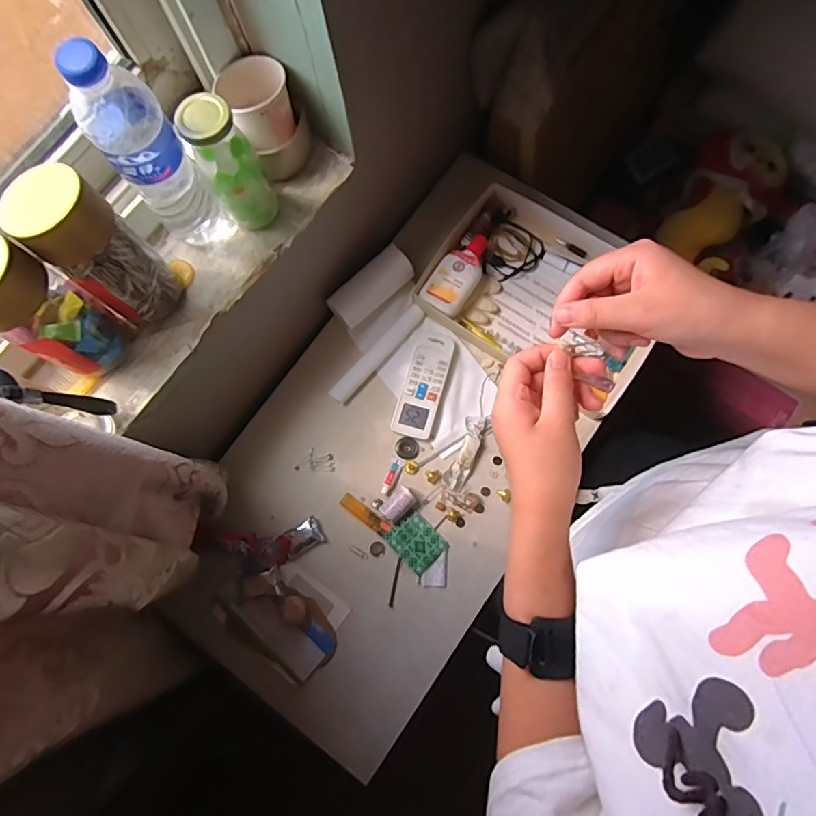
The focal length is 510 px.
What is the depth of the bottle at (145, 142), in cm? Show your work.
Opposite edges: (63, 41), (224, 240)
Real span across the line of sight ~ 23.3 cm
Span in the image = sqrt((224 - 63)**2 + (240 - 41)**2) = 256 px
Distance from the camera = focal length * real span / span in the image = 510 * 23.3 / 256 = 46.4 cm
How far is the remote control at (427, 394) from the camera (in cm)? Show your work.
Opposite edges: (438, 337), (409, 437)
Real span across the line of sight ~ 14.5 cm
Span in the image = sqrt((438 - 409)**2 + (437 - 337)**2) = 104 px
Distance from the camera = focal length * real span / span in the image = 510 * 14.5 / 104 = 71.1 cm
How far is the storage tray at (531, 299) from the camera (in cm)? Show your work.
Opposite edges: (445, 240), (649, 356)
Real span across the line of sight ~ 33.6 cm
Span in the image = sqrt((649 - 445)**2 + (356 - 240)**2) = 235 px
Distance from the camera = focal length * real span / span in the image = 510 * 33.6 / 235 = 72.9 cm
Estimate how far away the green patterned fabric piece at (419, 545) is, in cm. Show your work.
Opposite edges: (394, 524), (434, 563)
Real span across the line of sight ~ 7.3 cm
Span in the image = sqrt((434 - 394)**2 + (563 - 524)**2) = 56 px
Distance from the camera = focal length * real span / span in the image = 510 * 7.3 / 56 = 66.5 cm
